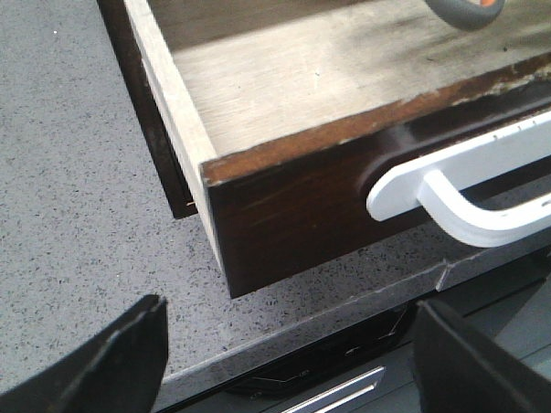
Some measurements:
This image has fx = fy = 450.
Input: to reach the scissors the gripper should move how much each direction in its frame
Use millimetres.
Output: For the tool tip to get to the scissors, move it 97 mm right, 79 mm up and 168 mm forward.
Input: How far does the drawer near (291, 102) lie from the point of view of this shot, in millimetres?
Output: The drawer near (291, 102) sits 273 mm from the camera.
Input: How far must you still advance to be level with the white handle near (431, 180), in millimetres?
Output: The white handle near (431, 180) lies ahead of the gripper tips, along the gripper axis, by 54 mm.
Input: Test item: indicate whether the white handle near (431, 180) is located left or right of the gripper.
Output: Relative to my fingers, the white handle near (431, 180) is on my right.
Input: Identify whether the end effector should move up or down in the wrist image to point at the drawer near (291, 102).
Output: To be aimed dead at the drawer near (291, 102), I should move in my camera view up.
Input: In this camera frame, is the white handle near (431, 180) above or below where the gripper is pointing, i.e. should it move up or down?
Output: To face the white handle near (431, 180) head-on, the arm should shift in its camera frame up.
